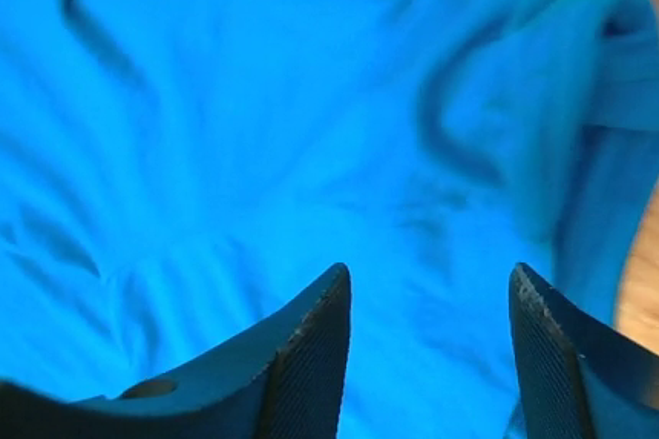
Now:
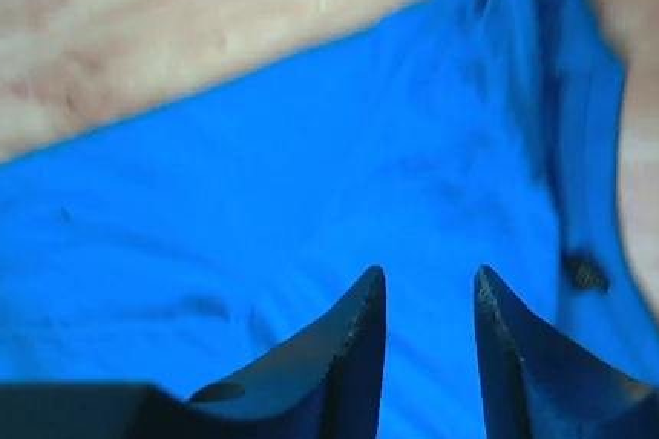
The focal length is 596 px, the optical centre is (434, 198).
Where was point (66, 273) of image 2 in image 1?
out of view
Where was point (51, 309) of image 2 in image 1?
out of view
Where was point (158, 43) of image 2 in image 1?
out of view
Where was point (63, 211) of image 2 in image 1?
out of view
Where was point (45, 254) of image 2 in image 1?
out of view
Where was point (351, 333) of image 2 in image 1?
on the gripper
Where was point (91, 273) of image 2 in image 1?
out of view
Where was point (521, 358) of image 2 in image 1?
on the gripper
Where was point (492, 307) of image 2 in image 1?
on the gripper
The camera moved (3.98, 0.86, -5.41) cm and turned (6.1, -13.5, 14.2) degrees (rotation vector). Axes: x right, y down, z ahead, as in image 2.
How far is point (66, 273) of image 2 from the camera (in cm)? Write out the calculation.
Match in image 1: out of view, so can't triangulate
Depth by eye ≈ 43.0 cm
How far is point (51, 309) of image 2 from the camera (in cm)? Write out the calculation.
Match in image 1: out of view, so can't triangulate
Depth by eye ≈ 46.0 cm
